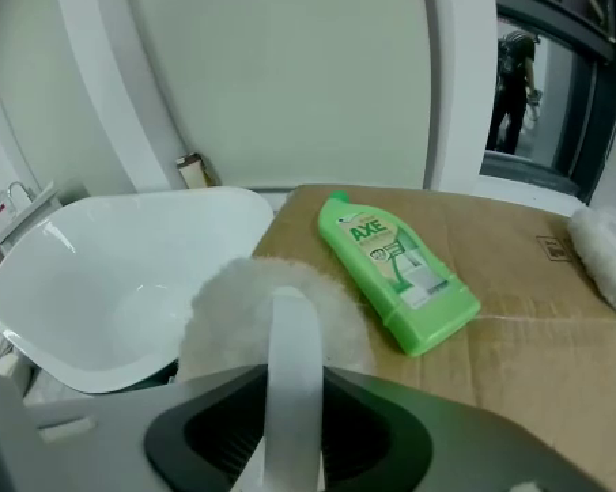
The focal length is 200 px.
The 3D distance between pixel (x=142, y=193) and pixel (x=265, y=162) comes to 52.4 cm.
The 3D distance between pixel (x=362, y=95) and pixel (x=463, y=161) comes to 30.1 cm.
The 3D distance between pixel (x=144, y=254) and pixel (x=472, y=239) comes to 101.9 cm.
Pixel (x=362, y=95) has a depth from the camera of 48.9 cm.
The z-distance from the camera to pixel (x=476, y=290) is 19.1 cm.
